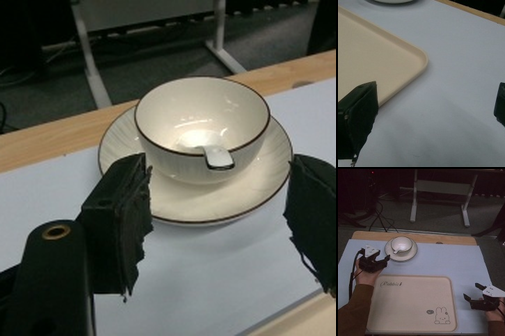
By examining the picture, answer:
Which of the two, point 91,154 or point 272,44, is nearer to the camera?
point 91,154

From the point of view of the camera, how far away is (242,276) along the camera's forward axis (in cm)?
22.8

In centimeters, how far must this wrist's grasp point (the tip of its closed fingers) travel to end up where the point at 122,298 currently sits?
14.9

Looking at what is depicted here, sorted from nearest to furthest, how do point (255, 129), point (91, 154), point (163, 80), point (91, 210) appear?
point (91, 210), point (255, 129), point (91, 154), point (163, 80)

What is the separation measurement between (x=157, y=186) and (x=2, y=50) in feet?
6.01

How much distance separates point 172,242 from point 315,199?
0.18 metres

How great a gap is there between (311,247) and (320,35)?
1.45 meters

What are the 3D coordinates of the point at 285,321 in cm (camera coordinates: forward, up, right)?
(19.3, -10.1, 7.7)

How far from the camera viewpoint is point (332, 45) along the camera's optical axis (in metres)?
1.27

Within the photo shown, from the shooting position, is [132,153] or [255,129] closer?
[255,129]

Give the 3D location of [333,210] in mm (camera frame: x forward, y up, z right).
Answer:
(75, -11, 43)

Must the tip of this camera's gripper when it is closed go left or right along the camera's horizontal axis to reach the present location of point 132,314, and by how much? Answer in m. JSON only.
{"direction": "left", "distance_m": 0.043}

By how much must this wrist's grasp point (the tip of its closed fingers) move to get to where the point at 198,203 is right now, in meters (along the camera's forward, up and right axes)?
(0.155, -0.024, 0.009)

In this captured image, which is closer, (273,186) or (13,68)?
(273,186)

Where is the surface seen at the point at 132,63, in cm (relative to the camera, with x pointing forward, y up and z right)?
(179.2, 60.8, -20.5)

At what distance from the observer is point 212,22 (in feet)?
7.00

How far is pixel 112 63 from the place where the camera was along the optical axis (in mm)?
1805

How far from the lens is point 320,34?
125.7 cm

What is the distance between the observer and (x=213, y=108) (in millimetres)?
299

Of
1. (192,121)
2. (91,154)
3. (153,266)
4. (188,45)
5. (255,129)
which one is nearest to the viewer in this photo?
(153,266)

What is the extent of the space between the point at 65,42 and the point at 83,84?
424 millimetres

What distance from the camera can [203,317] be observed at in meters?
0.21

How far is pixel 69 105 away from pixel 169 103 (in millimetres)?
1373

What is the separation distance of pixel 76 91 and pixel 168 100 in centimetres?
147.3

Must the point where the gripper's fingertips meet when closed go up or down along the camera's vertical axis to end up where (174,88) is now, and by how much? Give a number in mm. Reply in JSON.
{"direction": "up", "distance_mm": 83}

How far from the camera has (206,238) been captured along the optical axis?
0.830 ft

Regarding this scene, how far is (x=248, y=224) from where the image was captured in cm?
25.9
